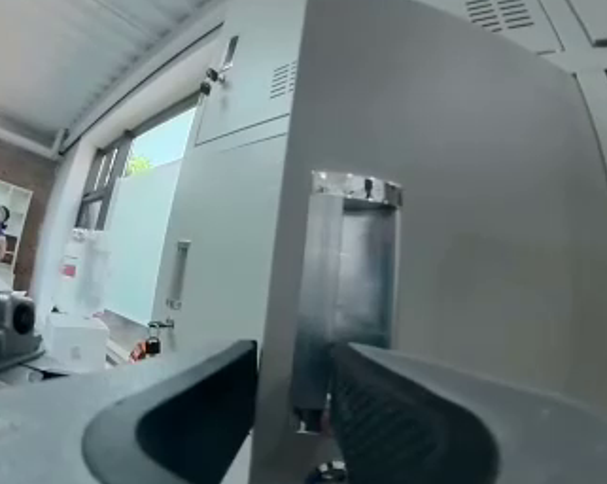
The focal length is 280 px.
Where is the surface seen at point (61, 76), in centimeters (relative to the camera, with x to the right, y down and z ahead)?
(-259.7, -167.2, 214.6)

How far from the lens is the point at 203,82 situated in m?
0.453

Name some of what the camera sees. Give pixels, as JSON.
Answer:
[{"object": "open locker door", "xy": [485, 190]}]

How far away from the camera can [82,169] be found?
3.132 m

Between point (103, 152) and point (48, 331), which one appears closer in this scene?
point (48, 331)

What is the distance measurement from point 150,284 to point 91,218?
1798 mm

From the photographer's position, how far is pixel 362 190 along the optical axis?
0.112 meters

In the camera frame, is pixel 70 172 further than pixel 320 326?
Yes

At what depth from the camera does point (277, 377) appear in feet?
0.369

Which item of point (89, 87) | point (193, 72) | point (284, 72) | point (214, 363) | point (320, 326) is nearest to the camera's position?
point (214, 363)

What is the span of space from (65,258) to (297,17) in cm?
156.0

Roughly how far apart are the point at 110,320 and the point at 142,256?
0.788 metres

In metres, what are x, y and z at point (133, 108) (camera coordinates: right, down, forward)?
(-1.676, -1.264, 2.335)

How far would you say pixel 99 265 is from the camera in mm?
1296

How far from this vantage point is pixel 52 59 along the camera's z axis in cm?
187.7

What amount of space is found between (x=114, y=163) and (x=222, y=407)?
3.669 meters

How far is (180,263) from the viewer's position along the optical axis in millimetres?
433

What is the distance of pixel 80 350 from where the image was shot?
1.116 m
